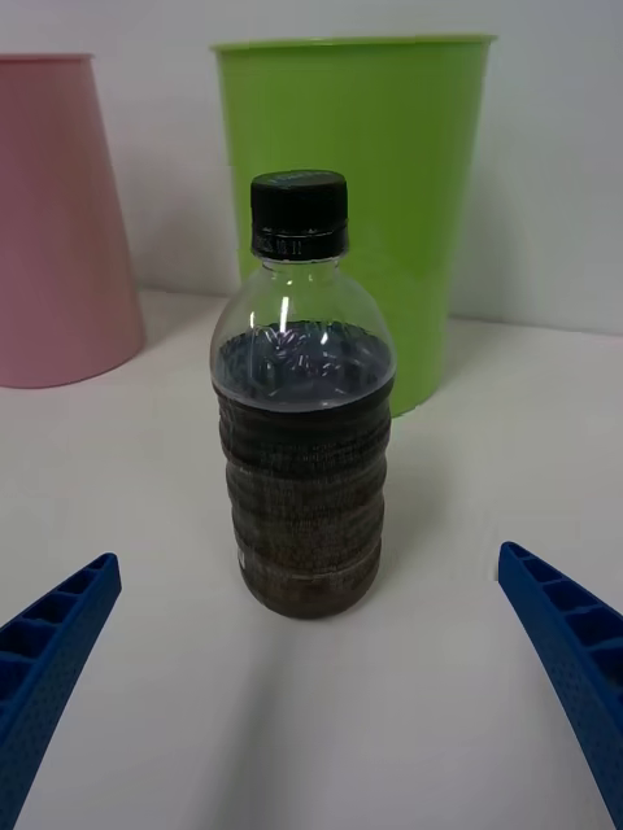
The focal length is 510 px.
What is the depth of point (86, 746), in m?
0.193
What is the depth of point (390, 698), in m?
0.205
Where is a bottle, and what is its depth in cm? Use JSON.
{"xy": [304, 376], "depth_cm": 16.6}
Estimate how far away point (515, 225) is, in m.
0.443
